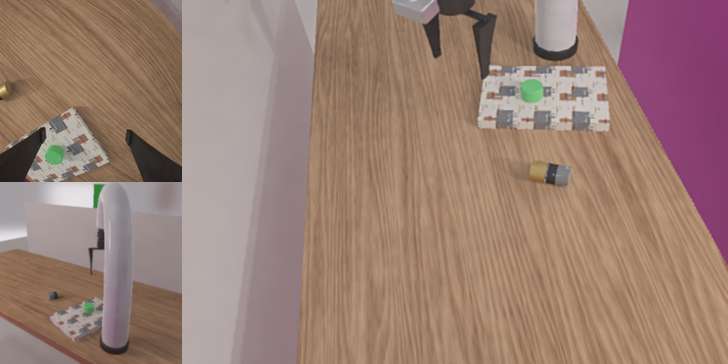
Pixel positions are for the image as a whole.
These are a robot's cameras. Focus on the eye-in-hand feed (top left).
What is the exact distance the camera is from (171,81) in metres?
0.259

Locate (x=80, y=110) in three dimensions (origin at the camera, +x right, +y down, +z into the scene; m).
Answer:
(-0.021, 0.040, 0.266)

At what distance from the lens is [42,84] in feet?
0.844

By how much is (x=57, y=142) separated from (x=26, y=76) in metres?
0.160

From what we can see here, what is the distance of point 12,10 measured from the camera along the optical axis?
22.9 centimetres

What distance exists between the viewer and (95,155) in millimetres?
264

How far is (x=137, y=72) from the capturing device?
0.840 ft

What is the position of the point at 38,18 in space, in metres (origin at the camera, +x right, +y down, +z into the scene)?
(-0.113, -0.160, 0.236)

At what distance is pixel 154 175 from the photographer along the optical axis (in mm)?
71

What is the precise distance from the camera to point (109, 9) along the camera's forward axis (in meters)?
0.235

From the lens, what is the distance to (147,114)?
27.0 cm

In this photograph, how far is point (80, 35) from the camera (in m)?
0.243

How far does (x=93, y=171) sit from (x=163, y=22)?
40.9cm

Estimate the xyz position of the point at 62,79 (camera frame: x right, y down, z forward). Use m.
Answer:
(-0.057, -0.023, 0.256)

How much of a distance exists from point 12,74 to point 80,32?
0.176 m
